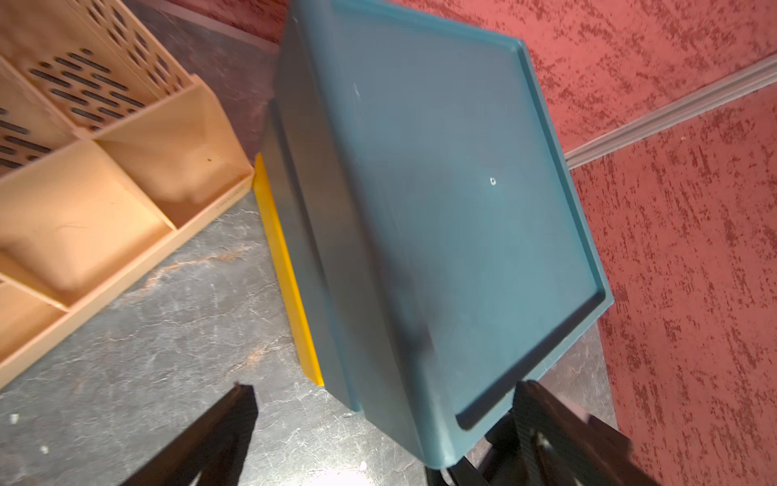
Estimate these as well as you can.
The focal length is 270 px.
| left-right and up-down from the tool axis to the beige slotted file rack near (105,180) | left by 22.0 cm, up by 3.1 cm |
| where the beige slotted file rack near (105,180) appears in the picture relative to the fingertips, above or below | above |
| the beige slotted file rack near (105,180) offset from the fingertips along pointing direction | 14.9 cm |
